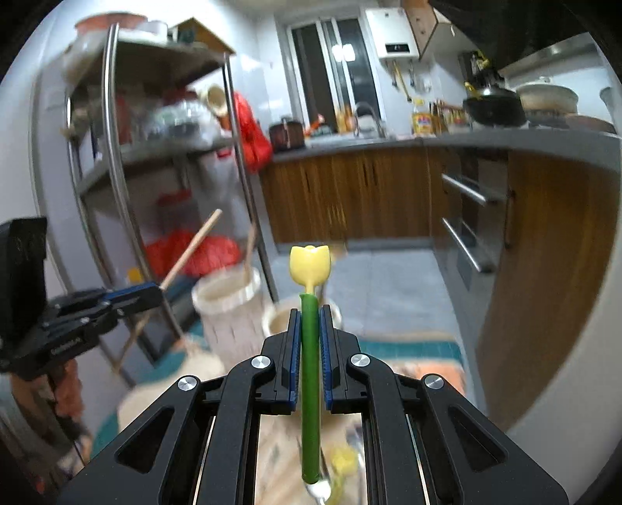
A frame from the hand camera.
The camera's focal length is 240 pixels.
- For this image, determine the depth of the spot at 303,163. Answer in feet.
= 5.1
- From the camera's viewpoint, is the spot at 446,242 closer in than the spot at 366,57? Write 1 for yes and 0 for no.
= 1
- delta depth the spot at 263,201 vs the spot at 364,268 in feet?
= 0.8
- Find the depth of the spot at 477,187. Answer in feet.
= 2.0
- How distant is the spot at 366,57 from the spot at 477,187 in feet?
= 6.2
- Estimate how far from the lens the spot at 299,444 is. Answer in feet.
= 0.6
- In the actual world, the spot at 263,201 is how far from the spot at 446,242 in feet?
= 4.3
